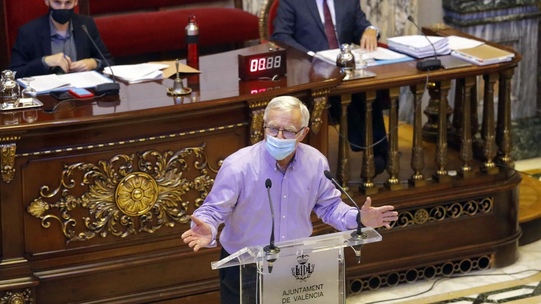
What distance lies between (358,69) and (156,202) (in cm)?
157

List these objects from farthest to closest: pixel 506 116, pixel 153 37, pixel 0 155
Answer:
pixel 153 37, pixel 506 116, pixel 0 155

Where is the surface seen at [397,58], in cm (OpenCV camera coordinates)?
(68, -50, 916)

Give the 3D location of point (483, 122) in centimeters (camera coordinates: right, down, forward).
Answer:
(115, -16, 920)

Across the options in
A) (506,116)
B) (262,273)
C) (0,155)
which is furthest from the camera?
(506,116)

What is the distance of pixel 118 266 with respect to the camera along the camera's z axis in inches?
300

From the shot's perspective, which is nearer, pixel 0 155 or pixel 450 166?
pixel 0 155

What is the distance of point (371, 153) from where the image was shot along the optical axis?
8672 mm

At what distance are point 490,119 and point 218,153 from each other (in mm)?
1901

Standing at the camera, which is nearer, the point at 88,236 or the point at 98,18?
the point at 88,236

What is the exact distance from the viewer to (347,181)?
8.73m

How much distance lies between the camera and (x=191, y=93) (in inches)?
305

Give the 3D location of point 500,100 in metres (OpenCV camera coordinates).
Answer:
(1.24, -0.28, 9.20)

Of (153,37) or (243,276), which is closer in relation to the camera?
(243,276)

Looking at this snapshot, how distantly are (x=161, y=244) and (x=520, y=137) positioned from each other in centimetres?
521

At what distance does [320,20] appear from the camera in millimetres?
9774

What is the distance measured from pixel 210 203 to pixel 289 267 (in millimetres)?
700

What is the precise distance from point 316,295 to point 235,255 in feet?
1.24

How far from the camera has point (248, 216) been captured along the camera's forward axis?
5.94 m

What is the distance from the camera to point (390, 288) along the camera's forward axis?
8.96 metres

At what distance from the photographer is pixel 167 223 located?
7.77 metres

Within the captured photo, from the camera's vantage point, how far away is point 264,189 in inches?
231

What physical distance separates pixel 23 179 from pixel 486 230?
302cm
